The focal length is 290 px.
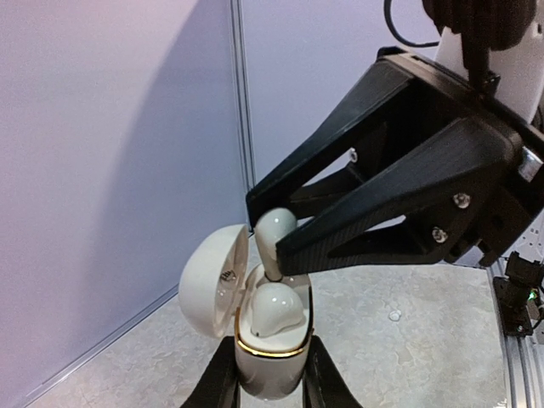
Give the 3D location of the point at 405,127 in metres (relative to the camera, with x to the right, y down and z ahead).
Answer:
(0.057, -0.031, 0.110)

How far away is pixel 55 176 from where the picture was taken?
406 millimetres

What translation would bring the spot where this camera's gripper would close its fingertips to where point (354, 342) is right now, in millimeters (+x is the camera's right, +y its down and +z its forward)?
(153, 205, 372)

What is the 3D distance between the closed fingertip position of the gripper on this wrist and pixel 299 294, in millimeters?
27

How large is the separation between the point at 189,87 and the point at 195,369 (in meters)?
0.626

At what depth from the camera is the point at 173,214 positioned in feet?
2.221

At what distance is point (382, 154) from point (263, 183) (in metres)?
0.055

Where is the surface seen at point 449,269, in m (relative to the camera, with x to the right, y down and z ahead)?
(0.458, 0.175, 0.628)

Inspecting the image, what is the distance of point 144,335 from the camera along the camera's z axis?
0.511 meters

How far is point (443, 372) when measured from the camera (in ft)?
1.183

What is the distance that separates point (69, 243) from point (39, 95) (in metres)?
0.268

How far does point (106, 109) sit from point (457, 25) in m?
0.571

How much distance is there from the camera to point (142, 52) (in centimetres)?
52.6

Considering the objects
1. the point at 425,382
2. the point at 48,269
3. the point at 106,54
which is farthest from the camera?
the point at 106,54

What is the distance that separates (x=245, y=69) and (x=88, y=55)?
0.498m

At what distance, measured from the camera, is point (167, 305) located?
0.600 m

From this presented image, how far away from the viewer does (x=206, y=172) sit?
0.767 m

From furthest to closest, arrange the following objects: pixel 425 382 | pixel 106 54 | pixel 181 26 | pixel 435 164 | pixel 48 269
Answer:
pixel 181 26 > pixel 106 54 > pixel 48 269 > pixel 425 382 > pixel 435 164

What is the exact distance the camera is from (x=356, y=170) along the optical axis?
5.25 inches

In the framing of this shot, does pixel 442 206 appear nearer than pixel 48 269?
Yes

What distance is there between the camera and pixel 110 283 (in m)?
0.524

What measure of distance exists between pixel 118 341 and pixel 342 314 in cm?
46.0

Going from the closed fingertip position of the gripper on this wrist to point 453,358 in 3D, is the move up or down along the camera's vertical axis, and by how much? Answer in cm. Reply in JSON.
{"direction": "down", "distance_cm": 22.2}

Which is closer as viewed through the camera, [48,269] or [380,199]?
[380,199]

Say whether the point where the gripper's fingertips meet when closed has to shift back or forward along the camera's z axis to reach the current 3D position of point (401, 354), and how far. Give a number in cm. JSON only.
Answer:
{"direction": "forward", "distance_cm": 32.6}

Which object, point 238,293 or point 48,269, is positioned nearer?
point 238,293

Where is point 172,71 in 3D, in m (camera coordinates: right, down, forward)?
(-0.231, -0.304, 0.611)
